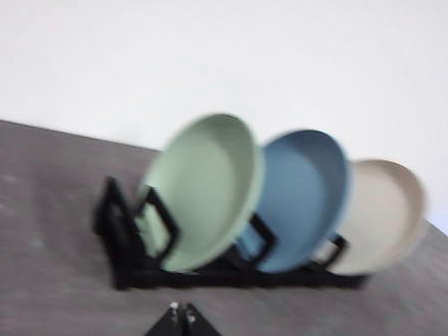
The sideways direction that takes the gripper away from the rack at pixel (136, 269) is right.
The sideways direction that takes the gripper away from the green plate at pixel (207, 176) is left.
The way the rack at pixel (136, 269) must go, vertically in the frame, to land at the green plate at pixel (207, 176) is up.
